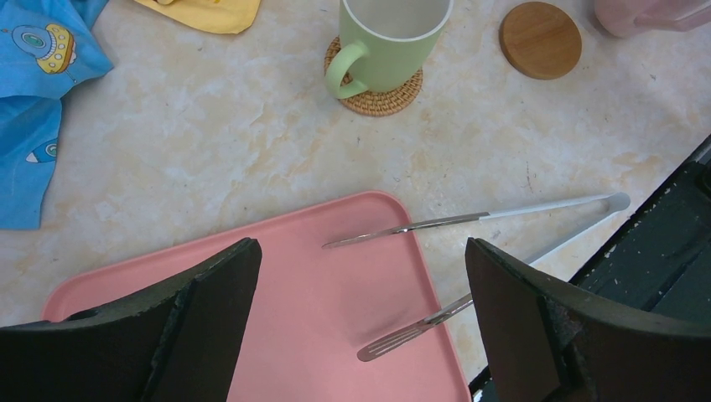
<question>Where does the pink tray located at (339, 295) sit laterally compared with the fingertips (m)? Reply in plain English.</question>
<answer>In the left-right direction, the pink tray is displaced from the claw by 0.019 m left.</answer>
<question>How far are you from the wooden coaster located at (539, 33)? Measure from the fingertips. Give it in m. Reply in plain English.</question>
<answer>Right now, the wooden coaster located at (539, 33) is 0.361 m from the gripper tips.</answer>
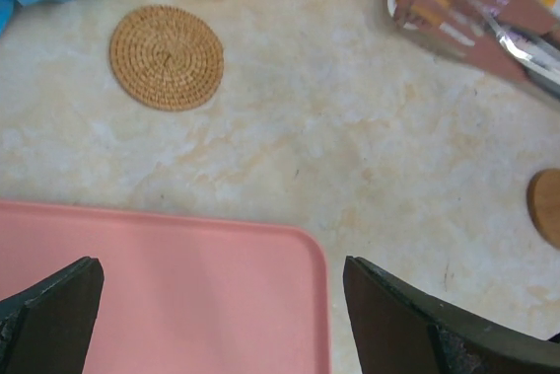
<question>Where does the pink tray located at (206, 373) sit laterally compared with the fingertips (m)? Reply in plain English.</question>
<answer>In the left-right direction, the pink tray is displaced from the claw by 0.011 m left.</answer>
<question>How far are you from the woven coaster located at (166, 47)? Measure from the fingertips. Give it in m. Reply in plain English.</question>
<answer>Right now, the woven coaster located at (166, 47) is 0.271 m from the gripper tips.</answer>
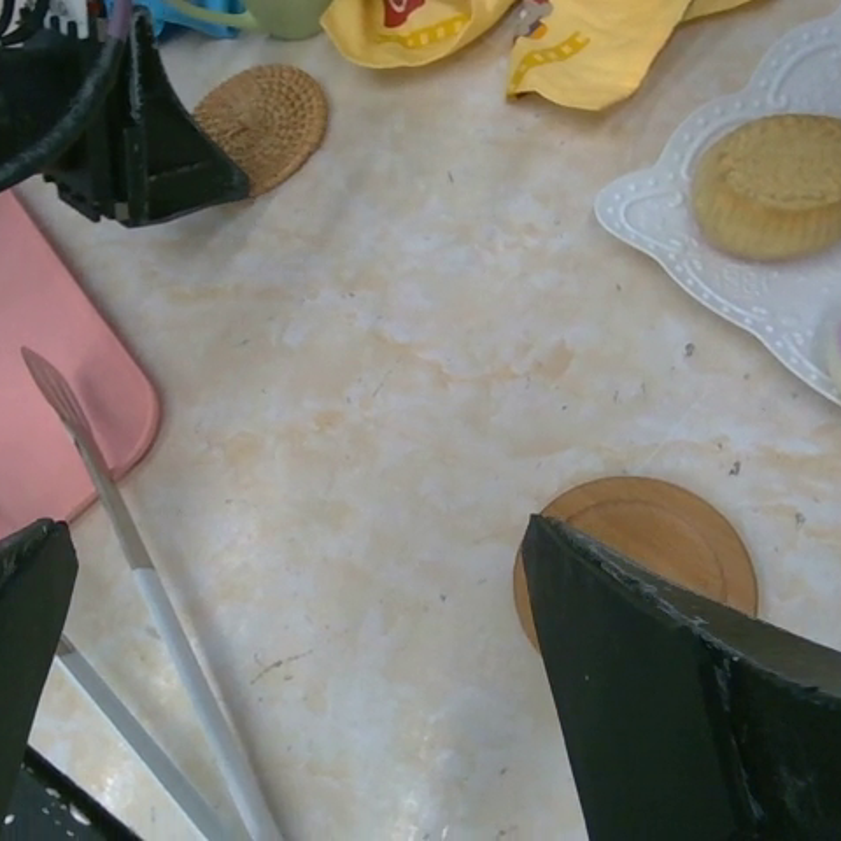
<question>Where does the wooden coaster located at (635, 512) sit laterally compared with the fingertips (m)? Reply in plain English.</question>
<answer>In the left-right direction, the wooden coaster located at (635, 512) is displaced from the claw by 0.134 m right.</answer>
